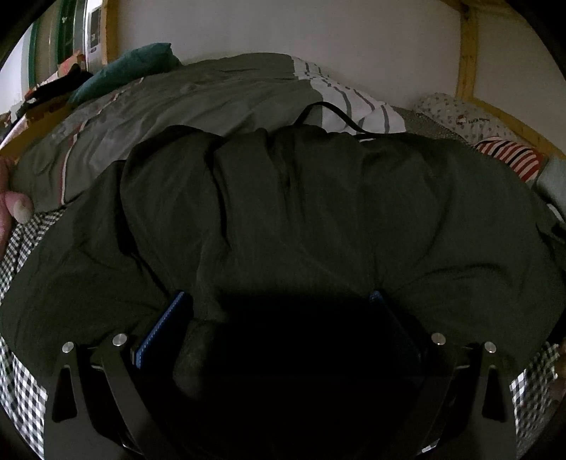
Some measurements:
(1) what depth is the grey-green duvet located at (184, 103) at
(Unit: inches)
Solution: 11.3 inches
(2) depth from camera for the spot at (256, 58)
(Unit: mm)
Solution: 642 millimetres
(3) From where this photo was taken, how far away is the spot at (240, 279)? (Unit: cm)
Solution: 11.0 centimetres
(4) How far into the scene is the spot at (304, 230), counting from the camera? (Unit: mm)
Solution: 114 millimetres
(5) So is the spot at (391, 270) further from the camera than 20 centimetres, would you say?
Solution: no
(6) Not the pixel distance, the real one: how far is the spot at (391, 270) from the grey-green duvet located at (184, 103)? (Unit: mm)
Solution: 369 millimetres
